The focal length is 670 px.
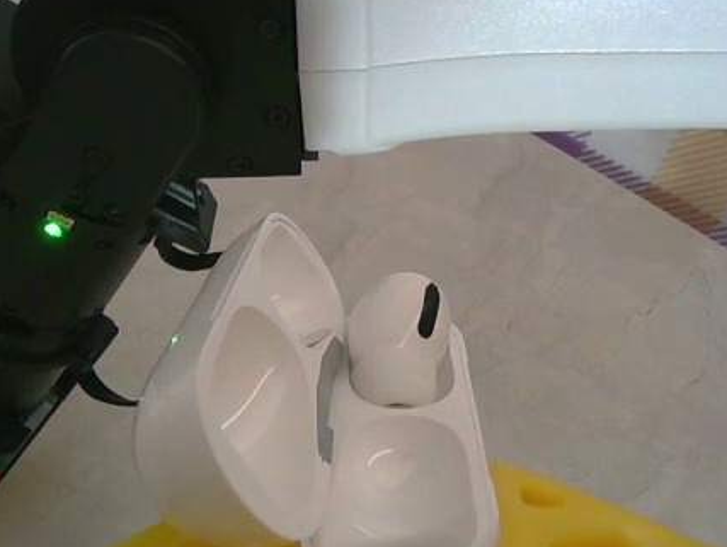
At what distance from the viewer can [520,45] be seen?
162mm

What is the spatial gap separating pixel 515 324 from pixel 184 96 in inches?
15.22

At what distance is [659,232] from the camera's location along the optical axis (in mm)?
653

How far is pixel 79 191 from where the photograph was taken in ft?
0.548

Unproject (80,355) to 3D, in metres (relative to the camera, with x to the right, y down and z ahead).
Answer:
(-0.102, 0.030, 0.247)

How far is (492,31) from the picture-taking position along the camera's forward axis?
15.9 cm

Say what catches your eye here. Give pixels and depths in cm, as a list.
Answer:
- open charging case (406, 510): 7.1 cm

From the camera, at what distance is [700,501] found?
409 mm

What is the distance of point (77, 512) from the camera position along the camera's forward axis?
317mm

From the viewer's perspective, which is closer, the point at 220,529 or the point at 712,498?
the point at 220,529

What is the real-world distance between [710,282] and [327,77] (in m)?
0.563

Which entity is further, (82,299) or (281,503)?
(82,299)

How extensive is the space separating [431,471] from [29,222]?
153 millimetres

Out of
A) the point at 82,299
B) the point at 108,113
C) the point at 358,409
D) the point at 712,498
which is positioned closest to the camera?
the point at 358,409

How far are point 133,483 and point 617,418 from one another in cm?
30.4

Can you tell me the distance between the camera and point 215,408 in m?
0.065

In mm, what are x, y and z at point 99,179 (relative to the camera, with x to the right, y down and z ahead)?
(-64, -23, 164)

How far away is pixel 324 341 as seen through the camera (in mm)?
95
